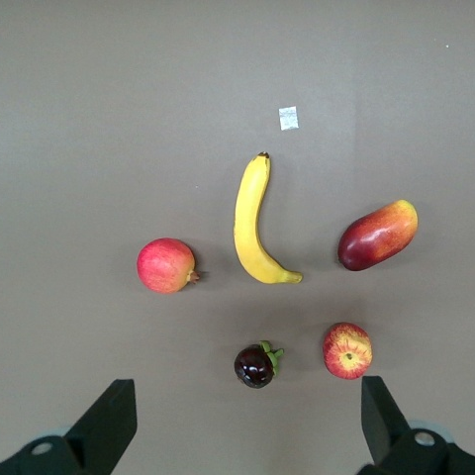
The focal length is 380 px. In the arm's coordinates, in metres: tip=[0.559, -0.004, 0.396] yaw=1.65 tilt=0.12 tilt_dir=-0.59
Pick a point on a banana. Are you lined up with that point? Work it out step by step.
Banana: pixel (257, 262)
Where the gripper would land: (288, 233)
Gap right in the image ~ -0.043 m
Gap up in the image ~ -0.036 m
Image right, in the arm's axes = (cos(yaw), sin(yaw)) = (cos(1.65), sin(1.65)) = (-0.079, 0.997)
Image up, in the arm's axes = (-sin(yaw), cos(yaw)) = (-0.997, -0.079)
Move = gap right * image right + gap up * image up = -0.043 * (-0.079, 0.997) + (-0.036) * (-0.997, -0.079) = (0.039, -0.040) m
Goal = tip + move = (0.559, -0.004) + (0.039, -0.040) = (0.598, -0.044) m
Length of the move = sqrt(0.039**2 + (-0.040)**2) = 0.056 m
Lined up (within 0.02 m)? 0.056 >= 0.02, so no
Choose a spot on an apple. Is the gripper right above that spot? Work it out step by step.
Apple: pixel (347, 355)
Where the gripper would land: (288, 233)
Gap right in the image ~ 0.081 m
Gap up in the image ~ -0.159 m
Image right, in the arm's axes = (cos(yaw), sin(yaw)) = (cos(1.65), sin(1.65)) = (-0.079, 0.997)
Image up, in the arm's axes = (-sin(yaw), cos(yaw)) = (-0.997, -0.079)
Move = gap right * image right + gap up * image up = 0.081 * (-0.079, 0.997) + (-0.159) * (-0.997, -0.079) = (0.152, 0.093) m
Goal = tip + move = (0.559, -0.004) + (0.152, 0.093) = (0.711, 0.089) m
Length of the move = sqrt(0.152**2 + 0.093**2) = 0.178 m
Lined up (within 0.02 m)? 0.178 >= 0.02, so no
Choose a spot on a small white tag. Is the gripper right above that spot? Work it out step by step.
Small white tag: pixel (288, 119)
Where the gripper would land: (288, 233)
Gap right in the image ~ 0.003 m
Gap up in the image ~ 0.161 m
Image right, in the arm's axes = (cos(yaw), sin(yaw)) = (cos(1.65), sin(1.65)) = (-0.079, 0.997)
Image up, in the arm's axes = (-sin(yaw), cos(yaw)) = (-0.997, -0.079)
Move = gap right * image right + gap up * image up = 0.003 * (-0.079, 0.997) + 0.161 * (-0.997, -0.079) = (-0.161, -0.010) m
Goal = tip + move = (0.559, -0.004) + (-0.161, -0.010) = (0.398, -0.014) m
Length of the move = sqrt((-0.161)**2 + (-0.010)**2) = 0.161 m
Lined up (within 0.02 m)? 0.161 >= 0.02, so no
